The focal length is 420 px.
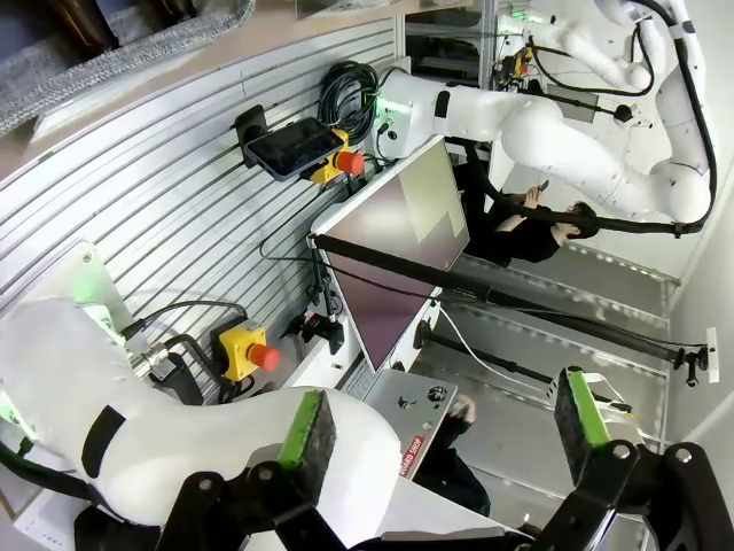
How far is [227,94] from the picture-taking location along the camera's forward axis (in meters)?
0.507

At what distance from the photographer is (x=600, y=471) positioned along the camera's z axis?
3.06 inches

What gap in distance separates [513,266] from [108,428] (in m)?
3.940

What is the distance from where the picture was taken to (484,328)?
3329 mm

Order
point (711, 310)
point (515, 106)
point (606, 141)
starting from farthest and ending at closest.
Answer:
1. point (606, 141)
2. point (711, 310)
3. point (515, 106)

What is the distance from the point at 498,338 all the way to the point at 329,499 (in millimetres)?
3228

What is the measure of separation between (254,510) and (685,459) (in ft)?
0.349

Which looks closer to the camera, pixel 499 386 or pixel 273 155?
pixel 273 155

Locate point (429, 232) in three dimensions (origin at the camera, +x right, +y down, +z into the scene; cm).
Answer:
(16.4, -13.1, 108.8)

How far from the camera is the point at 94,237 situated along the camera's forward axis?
0.397 meters

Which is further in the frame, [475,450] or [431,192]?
[475,450]

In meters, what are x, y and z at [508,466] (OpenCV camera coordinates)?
(0.979, 1.280, 2.576)

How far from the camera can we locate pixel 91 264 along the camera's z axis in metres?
0.393

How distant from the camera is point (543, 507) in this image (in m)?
2.350

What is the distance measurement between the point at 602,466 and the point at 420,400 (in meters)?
1.028

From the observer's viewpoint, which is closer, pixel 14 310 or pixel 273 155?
pixel 14 310

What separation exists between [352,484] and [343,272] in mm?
610

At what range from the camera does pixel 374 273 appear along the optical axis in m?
0.908

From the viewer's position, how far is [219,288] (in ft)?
2.046

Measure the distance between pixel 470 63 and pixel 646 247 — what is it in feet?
9.116

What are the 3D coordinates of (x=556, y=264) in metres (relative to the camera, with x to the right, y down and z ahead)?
(1.874, -0.171, 3.825)

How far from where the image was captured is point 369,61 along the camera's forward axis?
2.545ft

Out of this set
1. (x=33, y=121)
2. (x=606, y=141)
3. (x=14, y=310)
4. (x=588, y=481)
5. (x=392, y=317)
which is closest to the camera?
(x=588, y=481)
